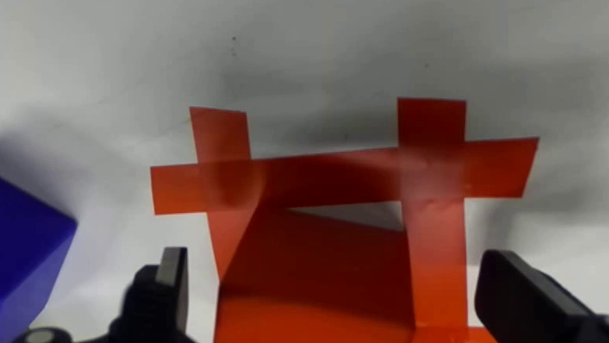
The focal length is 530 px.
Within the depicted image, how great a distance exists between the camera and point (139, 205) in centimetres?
18.5

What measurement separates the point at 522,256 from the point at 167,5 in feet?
0.437

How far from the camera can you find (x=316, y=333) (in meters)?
0.132

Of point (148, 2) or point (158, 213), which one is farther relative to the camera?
point (158, 213)

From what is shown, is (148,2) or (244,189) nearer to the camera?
(148,2)

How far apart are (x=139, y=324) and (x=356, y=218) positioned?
8.9 cm

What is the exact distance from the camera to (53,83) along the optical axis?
0.170 metres

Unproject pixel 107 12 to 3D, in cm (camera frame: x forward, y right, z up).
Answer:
(16.0, -6.0, 4.9)

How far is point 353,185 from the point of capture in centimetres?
17.3

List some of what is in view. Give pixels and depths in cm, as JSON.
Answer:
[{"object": "orange block", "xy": [316, 303], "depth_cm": 13.2}, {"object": "red-taped marked zone", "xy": [436, 257], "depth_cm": 17.9}]

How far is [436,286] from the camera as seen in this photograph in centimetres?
18.3

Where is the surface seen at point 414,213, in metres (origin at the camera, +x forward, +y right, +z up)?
(0.174, 0.034, -0.014)

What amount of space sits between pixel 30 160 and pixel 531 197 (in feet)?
0.546

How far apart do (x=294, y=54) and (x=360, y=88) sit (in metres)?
0.022

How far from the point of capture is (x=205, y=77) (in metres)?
0.165

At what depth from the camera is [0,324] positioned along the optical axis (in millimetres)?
156

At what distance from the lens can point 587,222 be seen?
0.169 metres
